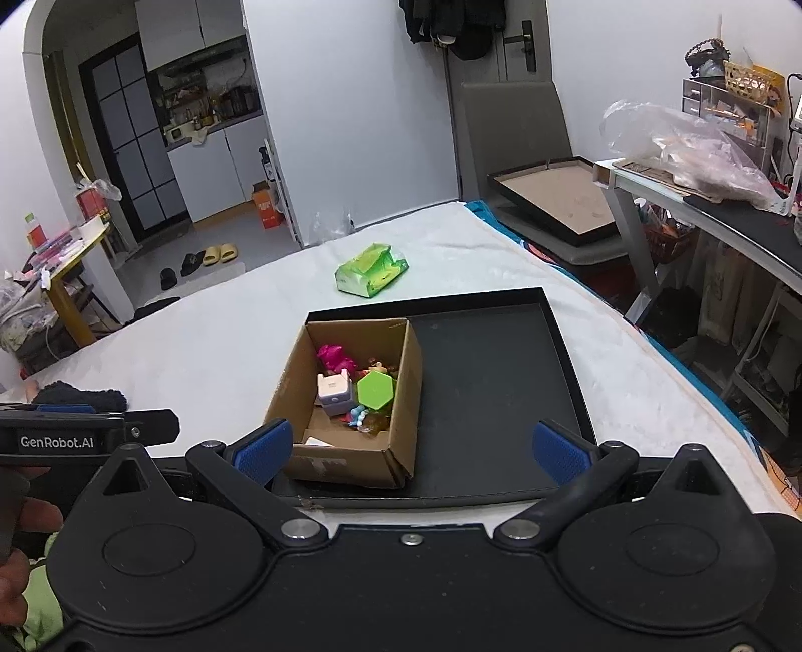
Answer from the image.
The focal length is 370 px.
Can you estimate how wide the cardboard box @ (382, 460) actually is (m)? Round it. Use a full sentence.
The breadth of the cardboard box @ (382, 460) is about 0.18 meters.
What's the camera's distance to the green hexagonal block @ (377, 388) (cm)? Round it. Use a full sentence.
Measured from the camera, the green hexagonal block @ (377, 388) is 46 centimeters away.
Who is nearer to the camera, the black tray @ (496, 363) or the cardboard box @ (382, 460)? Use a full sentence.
Comparing how far the black tray @ (496, 363) and the cardboard box @ (382, 460) are from the camera, the nearer is the cardboard box.
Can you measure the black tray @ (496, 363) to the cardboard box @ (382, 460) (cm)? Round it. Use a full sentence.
The vector from the black tray @ (496, 363) to the cardboard box @ (382, 460) has a length of 25 centimeters.
